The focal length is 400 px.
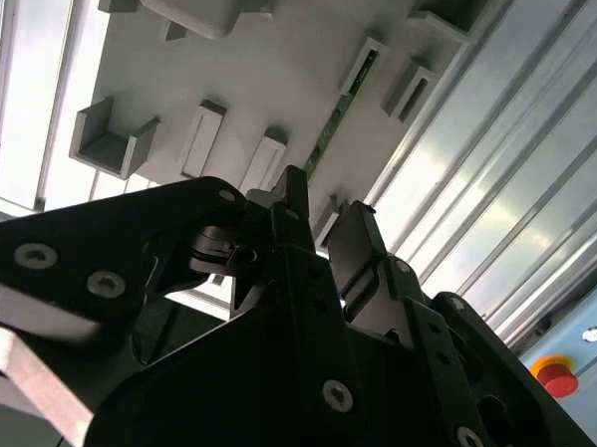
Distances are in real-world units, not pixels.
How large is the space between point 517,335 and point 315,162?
26.5 centimetres

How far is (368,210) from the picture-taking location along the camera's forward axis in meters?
0.15

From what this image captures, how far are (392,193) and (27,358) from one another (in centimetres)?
27.5

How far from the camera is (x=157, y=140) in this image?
0.28 m

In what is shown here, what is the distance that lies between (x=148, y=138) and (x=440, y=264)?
0.25 metres

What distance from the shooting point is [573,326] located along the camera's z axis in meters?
0.33

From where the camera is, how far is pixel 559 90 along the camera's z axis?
26.6 centimetres

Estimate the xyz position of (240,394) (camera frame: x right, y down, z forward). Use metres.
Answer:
(-0.010, 0.029, 0.067)

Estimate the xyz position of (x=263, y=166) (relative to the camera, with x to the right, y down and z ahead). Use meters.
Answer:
(-0.025, -0.040, 0.282)

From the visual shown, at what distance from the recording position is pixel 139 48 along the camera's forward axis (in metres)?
0.25

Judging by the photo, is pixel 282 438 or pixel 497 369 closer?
pixel 282 438

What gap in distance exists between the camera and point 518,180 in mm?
299

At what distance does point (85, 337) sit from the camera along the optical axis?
2.58 inches

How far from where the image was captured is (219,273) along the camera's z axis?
11.3cm

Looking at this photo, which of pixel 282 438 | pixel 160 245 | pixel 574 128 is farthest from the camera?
pixel 574 128

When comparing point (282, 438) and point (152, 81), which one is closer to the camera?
point (282, 438)

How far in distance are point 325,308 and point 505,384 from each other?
0.05 metres

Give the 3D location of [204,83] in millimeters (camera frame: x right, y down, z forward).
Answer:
(-62, -94, 263)

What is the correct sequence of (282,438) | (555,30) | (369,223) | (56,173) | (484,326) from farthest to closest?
(56,173)
(555,30)
(369,223)
(484,326)
(282,438)

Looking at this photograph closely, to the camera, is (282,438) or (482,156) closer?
(282,438)

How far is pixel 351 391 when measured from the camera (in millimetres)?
67

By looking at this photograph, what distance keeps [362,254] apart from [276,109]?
16.9cm

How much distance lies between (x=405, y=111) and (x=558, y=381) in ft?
0.88
